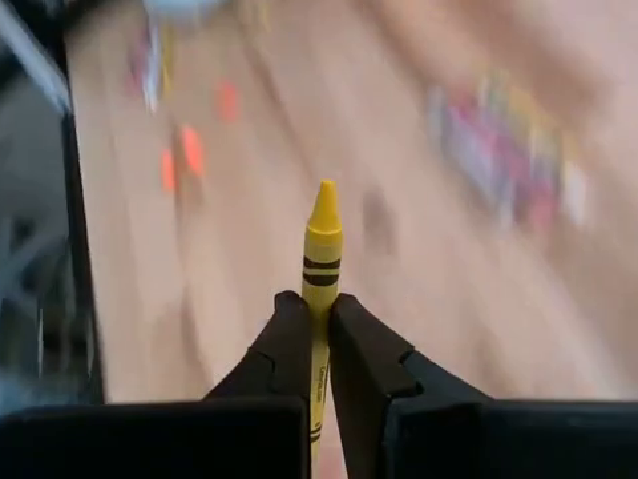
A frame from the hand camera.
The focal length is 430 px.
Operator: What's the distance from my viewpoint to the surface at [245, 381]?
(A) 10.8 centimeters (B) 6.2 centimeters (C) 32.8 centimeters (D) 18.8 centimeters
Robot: B
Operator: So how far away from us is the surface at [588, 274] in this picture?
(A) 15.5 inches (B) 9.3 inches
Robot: B
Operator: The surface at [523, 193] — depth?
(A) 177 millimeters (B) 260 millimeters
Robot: B
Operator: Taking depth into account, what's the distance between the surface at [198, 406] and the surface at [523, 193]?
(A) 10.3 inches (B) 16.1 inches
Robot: A
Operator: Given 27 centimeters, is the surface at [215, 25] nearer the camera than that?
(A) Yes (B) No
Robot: B
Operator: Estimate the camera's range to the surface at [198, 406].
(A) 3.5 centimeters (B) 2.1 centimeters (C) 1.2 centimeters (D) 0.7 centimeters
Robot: A
